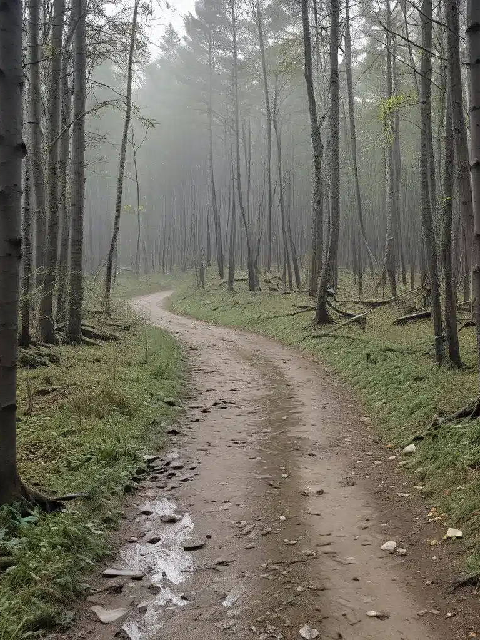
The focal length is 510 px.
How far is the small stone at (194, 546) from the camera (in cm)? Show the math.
Opposite edges: (183, 546), (204, 545)
Real span: about 16.5 cm
Span in the image = sqrt((204 - 183)^2 + (546 - 545)^2) = 21 px
Distance from the camera = focal length * real span / span in the image = 510 * 16.5 / 21 = 400.7 cm
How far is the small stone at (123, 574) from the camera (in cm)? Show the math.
Opposite edges: (102, 572), (144, 574)
Real span: about 29.5 cm
Span in the image = sqrt((144 - 102)^2 + (574 - 572)^2) = 42 px
Distance from the camera = focal length * real span / span in the image = 510 * 29.5 / 42 = 358.2 cm
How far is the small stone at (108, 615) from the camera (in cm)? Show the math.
Opposite edges: (90, 608), (126, 612)
Real span: about 22.2 cm
Span in the image = sqrt((126 - 90)^2 + (612 - 608)^2) = 36 px
Distance from the camera = focal length * real span / span in the image = 510 * 22.2 / 36 = 314.5 cm
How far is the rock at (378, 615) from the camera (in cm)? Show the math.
Opposite edges: (366, 613), (388, 616)
Real span: about 14.0 cm
Span in the image = sqrt((388 - 366)^2 + (616 - 613)^2) = 22 px
Distance from the camera = focal length * real span / span in the image = 510 * 14.0 / 22 = 324.5 cm
